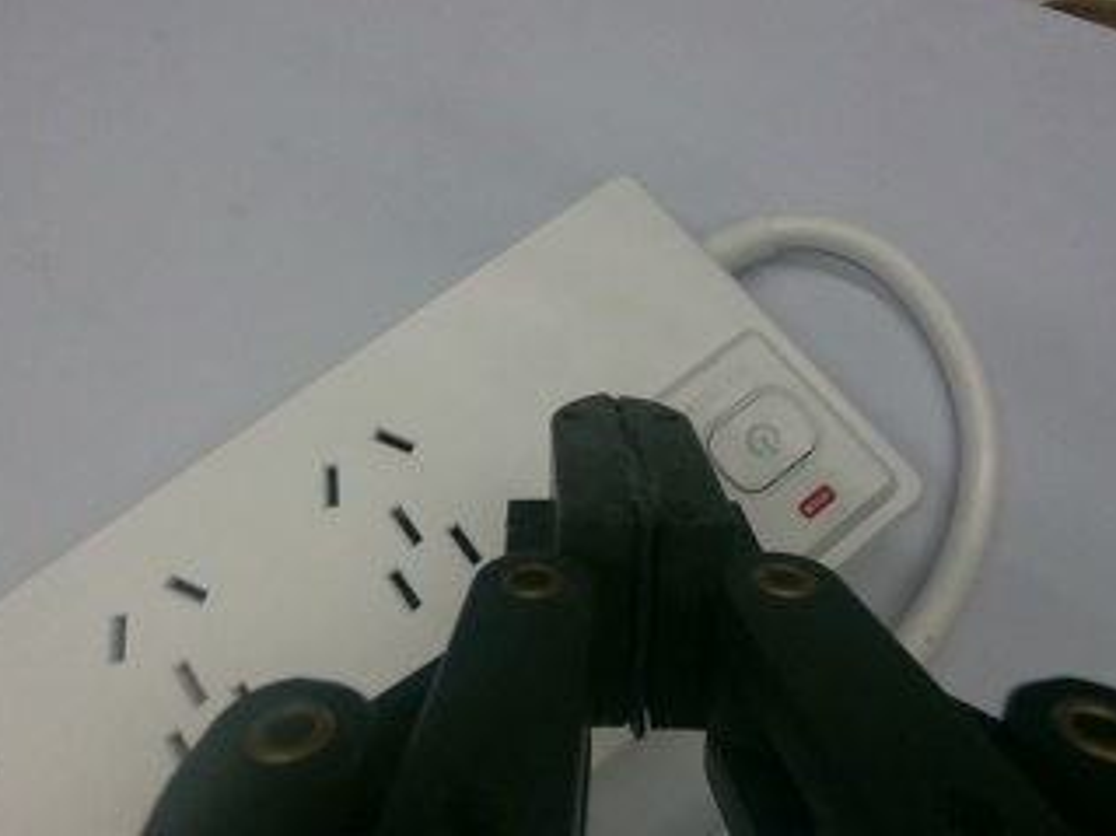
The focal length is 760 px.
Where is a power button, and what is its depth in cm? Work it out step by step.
Position in the image: (764, 438)
Edge pixels: (735, 406), (788, 472)
Size in the image = sqrt((788 - 735)^2 + (472 - 406)^2) = 85 px
Real size ≈ 1.5 cm
Distance = focal length * real size / size in the image = 760 * 1.5 / 85 = 13.4 cm
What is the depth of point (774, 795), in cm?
6.3
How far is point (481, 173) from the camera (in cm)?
18.8
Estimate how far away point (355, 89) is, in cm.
20.0
